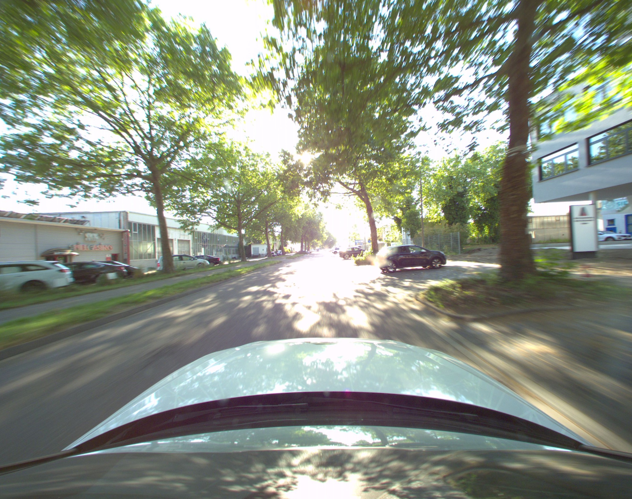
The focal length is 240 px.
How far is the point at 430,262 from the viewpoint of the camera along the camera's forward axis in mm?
13217

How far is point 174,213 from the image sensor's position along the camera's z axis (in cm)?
2342

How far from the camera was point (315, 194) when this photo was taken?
14546 millimetres

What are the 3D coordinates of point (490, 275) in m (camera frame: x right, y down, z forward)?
(4.23, 0.68, 5.89)

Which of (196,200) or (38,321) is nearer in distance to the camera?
(38,321)

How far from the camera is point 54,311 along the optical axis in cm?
553

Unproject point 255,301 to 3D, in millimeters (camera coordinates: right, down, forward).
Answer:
(-1890, 1521, 6842)

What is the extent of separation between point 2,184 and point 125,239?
69.3ft

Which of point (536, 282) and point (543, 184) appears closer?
point (536, 282)

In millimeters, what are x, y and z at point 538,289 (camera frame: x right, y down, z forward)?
(4664, 867, 5068)

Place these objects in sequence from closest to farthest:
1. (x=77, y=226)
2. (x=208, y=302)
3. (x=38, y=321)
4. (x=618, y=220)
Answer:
(x=38, y=321)
(x=208, y=302)
(x=77, y=226)
(x=618, y=220)

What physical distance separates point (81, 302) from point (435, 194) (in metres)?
46.0

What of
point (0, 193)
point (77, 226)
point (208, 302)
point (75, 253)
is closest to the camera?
point (208, 302)

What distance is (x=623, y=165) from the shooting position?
546 inches

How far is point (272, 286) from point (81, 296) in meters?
6.36

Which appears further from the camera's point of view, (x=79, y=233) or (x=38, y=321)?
(x=79, y=233)

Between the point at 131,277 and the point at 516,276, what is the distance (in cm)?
1723

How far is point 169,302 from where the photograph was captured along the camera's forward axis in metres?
7.58

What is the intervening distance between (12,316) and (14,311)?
1.61 metres

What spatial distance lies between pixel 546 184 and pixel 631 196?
19.0ft

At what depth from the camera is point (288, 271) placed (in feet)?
53.3

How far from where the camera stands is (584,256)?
41.3ft

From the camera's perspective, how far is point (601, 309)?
14.3ft
